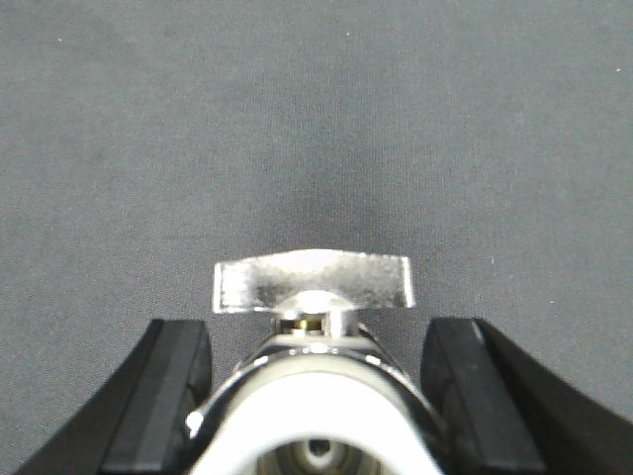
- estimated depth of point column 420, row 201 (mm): 389
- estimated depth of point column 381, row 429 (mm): 77
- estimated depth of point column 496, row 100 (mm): 423
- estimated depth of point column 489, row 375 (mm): 91
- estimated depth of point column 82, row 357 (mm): 340
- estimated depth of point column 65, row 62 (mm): 429
